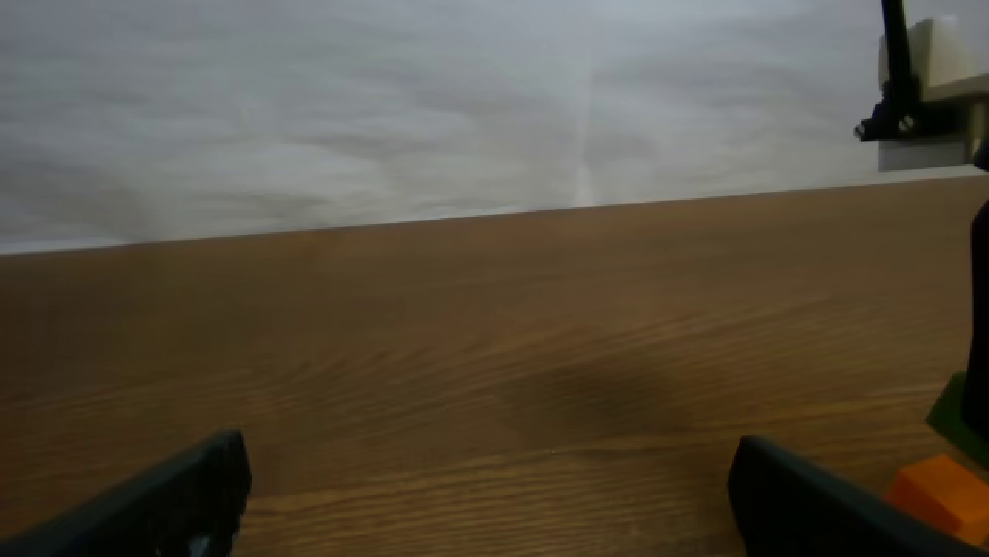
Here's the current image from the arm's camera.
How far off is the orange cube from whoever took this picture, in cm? around 21.6 centimetres
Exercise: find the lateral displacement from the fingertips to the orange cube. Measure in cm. right by 19.5 centimetres
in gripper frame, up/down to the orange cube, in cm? down by 10.4 centimetres
